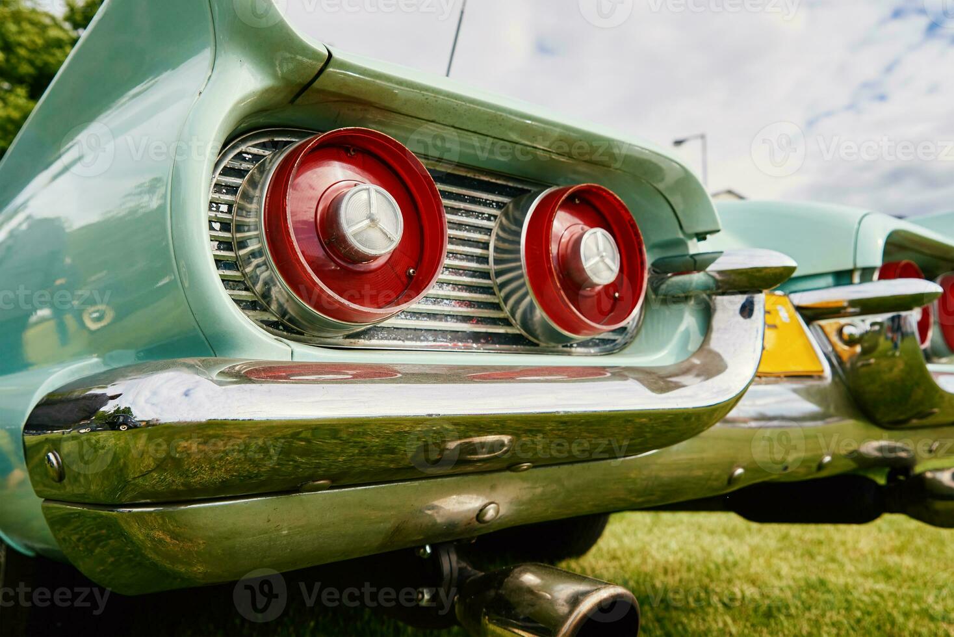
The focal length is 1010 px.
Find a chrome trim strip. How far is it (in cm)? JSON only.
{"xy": [367, 420], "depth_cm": 75.7}
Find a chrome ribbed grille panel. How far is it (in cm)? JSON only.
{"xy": [454, 288], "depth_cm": 98.7}
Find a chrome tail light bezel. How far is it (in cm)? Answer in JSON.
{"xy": [266, 260], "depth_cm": 83.5}
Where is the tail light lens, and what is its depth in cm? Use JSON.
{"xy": [340, 232], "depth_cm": 83.1}
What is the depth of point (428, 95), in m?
0.897
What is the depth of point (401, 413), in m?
0.771
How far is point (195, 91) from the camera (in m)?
0.827
